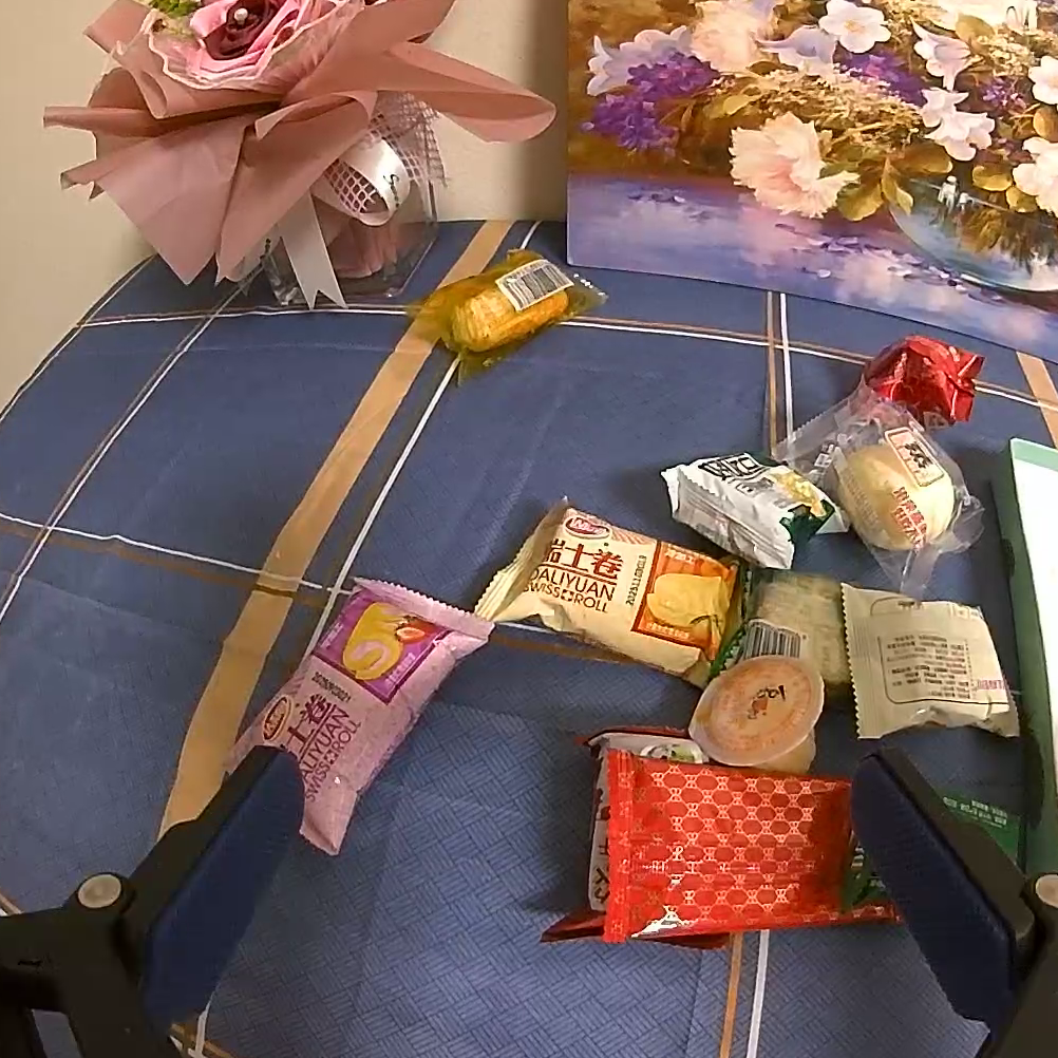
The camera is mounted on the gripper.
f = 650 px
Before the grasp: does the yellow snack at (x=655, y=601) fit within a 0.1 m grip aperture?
Yes
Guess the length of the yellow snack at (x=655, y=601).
0.087 m
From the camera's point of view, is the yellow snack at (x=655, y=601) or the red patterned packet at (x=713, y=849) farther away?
The yellow snack
